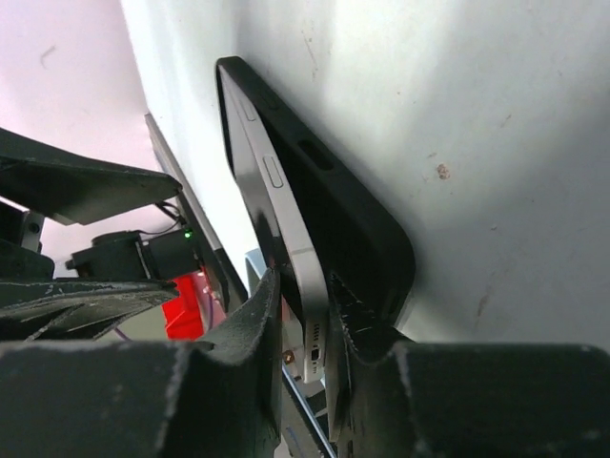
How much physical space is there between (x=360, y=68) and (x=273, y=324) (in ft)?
0.256

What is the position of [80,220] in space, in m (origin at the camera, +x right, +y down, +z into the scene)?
(-0.124, -0.006, 0.200)

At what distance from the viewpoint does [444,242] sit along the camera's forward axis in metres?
0.103

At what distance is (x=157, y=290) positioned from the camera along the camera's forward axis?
158 mm

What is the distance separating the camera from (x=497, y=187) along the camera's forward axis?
0.271 ft

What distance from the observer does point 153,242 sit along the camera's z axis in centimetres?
48.1

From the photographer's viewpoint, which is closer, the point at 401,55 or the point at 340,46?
the point at 401,55

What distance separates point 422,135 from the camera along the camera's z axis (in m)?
0.098

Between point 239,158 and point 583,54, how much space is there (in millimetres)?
151

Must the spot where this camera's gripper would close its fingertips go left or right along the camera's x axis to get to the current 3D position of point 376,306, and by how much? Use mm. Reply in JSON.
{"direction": "right", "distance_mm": 23}

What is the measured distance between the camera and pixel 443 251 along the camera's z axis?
10.4 centimetres

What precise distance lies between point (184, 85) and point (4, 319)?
0.243 meters

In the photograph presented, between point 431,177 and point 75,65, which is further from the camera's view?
point 75,65

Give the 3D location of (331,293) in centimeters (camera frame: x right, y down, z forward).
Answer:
(0.7, 1.8, 11.2)

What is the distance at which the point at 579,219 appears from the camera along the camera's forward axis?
69mm

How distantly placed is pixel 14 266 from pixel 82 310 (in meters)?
0.056

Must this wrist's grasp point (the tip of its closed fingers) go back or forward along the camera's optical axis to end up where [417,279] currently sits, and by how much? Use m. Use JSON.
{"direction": "back", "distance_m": 0.031}

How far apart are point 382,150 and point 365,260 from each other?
35mm

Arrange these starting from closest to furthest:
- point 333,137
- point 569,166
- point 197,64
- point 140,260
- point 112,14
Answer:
point 569,166 → point 333,137 → point 197,64 → point 140,260 → point 112,14

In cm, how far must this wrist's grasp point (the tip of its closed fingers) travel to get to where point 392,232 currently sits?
4.7

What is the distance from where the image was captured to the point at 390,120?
10.7cm

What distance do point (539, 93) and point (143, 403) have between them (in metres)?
0.079

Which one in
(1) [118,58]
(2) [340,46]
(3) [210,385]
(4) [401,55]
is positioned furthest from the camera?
(1) [118,58]

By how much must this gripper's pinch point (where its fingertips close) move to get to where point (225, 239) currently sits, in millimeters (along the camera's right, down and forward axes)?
(-86, -9, 237)

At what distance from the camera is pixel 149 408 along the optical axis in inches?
1.24

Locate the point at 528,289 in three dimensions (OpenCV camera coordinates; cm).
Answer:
(5.0, 1.3, 8.4)
